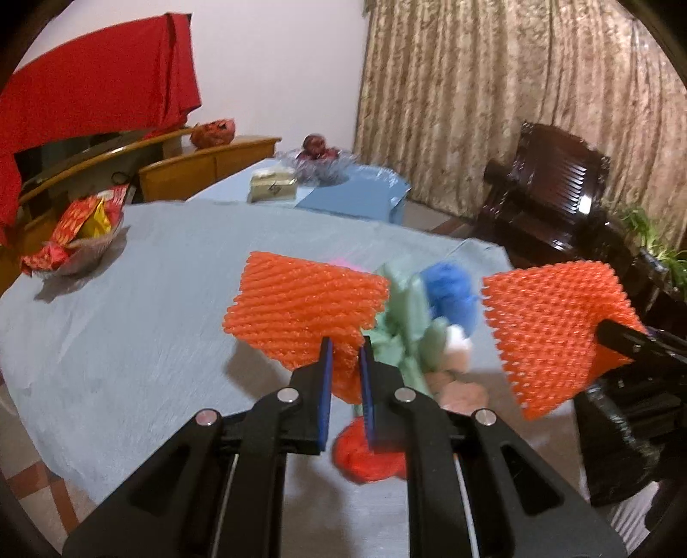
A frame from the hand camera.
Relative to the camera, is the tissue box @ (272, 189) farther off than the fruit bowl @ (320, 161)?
no
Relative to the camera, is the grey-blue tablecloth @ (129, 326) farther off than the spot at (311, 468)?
yes
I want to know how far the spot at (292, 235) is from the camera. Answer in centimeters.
about 47 centimeters
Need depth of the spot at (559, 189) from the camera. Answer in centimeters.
about 123 centimeters
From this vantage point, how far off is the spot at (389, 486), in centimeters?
about 16 centimeters
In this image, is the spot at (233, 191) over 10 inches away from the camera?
yes
